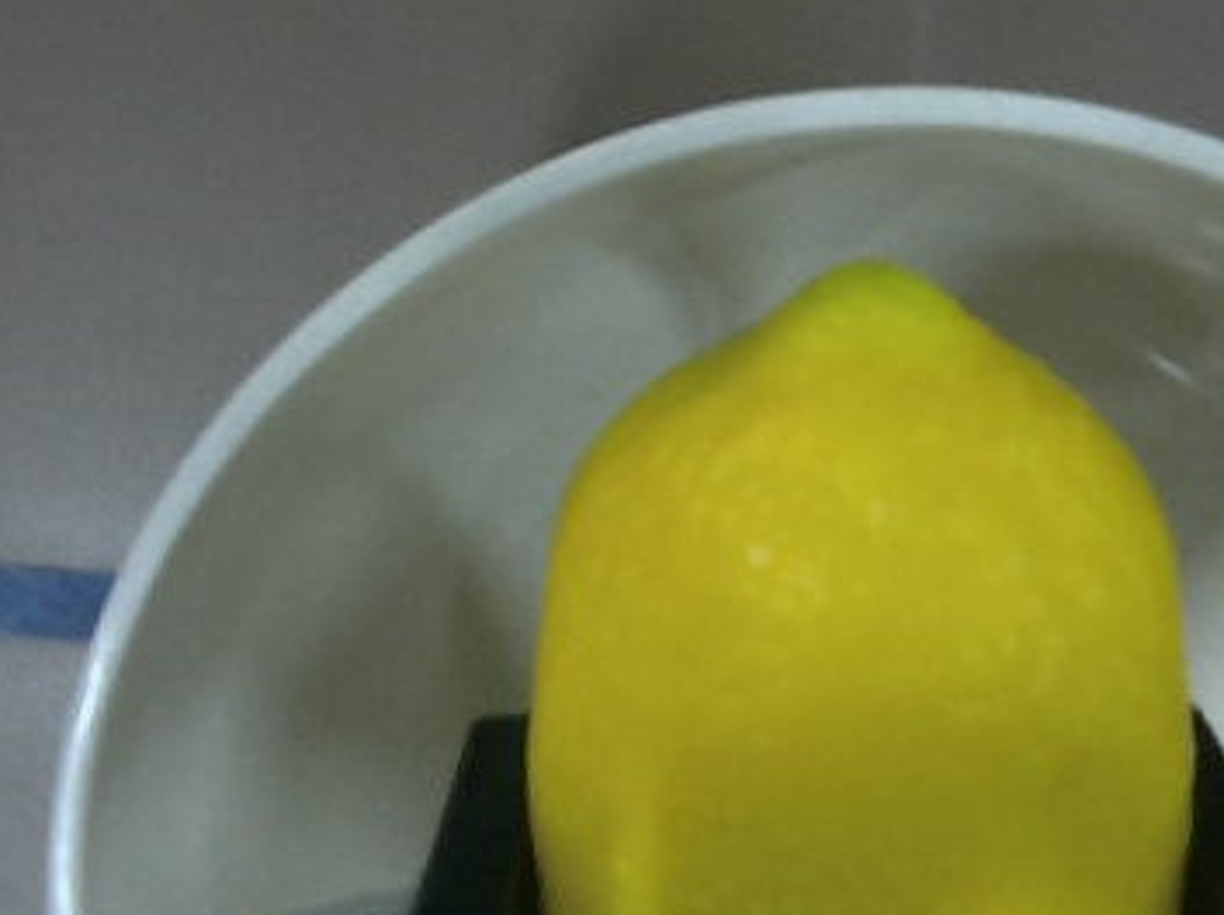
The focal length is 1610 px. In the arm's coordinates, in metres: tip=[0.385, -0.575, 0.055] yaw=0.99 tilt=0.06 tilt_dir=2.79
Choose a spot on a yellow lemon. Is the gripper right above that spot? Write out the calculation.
Yellow lemon: pixel (868, 701)
Spot straight below the gripper: (831, 799)
Error right in the picture: about 0.001 m
Error up in the picture: about 0.024 m
Picture right, in the arm's axes = (cos(yaw), sin(yaw)) = (cos(0.99), sin(0.99)) = (0.549, 0.836)
Picture up, in the arm's axes = (-sin(yaw), cos(yaw)) = (-0.836, 0.549)
Move = error right * picture right + error up * picture up = 0.001 * (0.549, 0.836) + 0.024 * (-0.836, 0.549) = (-0.020, 0.014) m
New position = tip + move = (0.385, -0.575) + (-0.020, 0.014) = (0.365, -0.561) m
Length of the move = sqrt((-0.020)^2 + 0.014^2) = 0.024 m
Lined up (within 0.02 m)? 0.024 >= 0.02, so no
